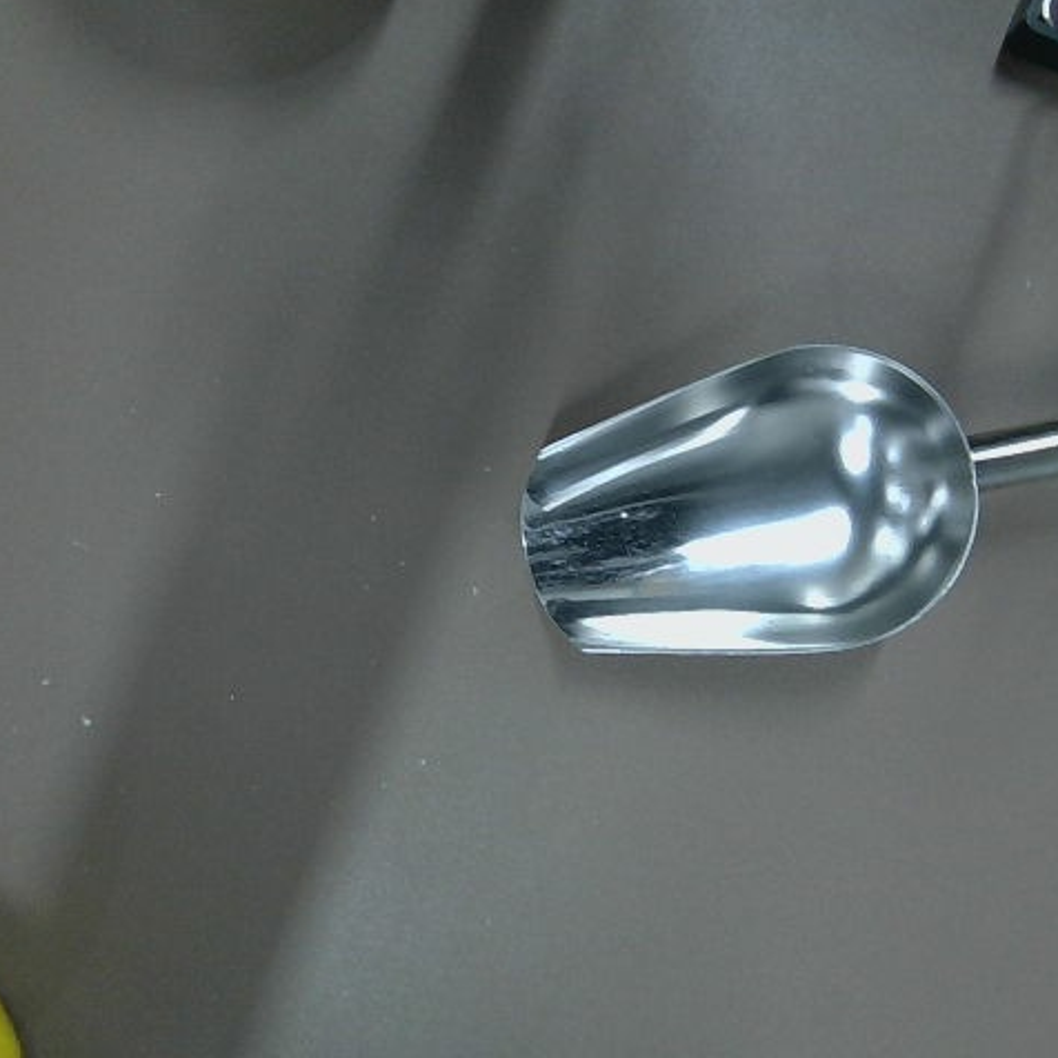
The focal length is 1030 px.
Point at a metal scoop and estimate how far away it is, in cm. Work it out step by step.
Position in the image: (783, 503)
Edges: (901, 365), (901, 627)
Size in the image = 627 - 365 = 262 px
True size ≈ 8.4 cm
Depth = focal length · true size / size in the image = 1030 · 8.4 / 262 = 33.0 cm
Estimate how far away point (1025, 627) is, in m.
0.369
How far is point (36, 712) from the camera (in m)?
0.360
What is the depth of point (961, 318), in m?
0.366
